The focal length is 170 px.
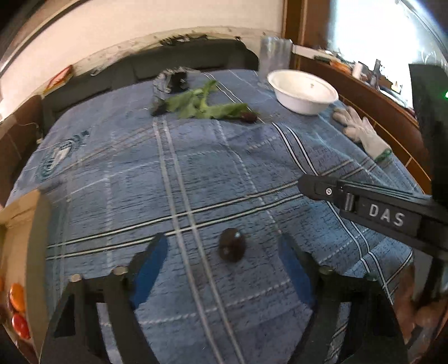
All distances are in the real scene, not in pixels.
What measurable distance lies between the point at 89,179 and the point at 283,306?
0.789ft

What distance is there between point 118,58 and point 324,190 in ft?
4.50

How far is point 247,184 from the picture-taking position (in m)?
0.17

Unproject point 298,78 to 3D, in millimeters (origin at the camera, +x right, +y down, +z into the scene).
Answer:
(169, -249, 306)

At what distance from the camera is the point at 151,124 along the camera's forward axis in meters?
0.22

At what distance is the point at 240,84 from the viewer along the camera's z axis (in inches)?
14.97

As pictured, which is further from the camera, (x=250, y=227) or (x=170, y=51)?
(x=170, y=51)

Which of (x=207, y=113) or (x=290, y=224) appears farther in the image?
(x=207, y=113)

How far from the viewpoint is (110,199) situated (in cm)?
15.7

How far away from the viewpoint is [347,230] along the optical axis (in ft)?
0.45

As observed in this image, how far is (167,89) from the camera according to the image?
0.33 meters

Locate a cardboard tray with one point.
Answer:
(25,240)

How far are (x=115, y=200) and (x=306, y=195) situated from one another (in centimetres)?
18.5

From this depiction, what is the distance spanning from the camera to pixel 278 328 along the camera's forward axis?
0.09 metres

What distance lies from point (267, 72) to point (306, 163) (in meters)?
0.30

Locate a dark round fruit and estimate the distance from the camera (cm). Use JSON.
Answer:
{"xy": [232, 248], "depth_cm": 11.7}

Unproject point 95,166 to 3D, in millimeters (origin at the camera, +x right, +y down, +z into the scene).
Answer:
(-169, -29, 181)

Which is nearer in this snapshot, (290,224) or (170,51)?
(290,224)

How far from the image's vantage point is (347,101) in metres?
0.52
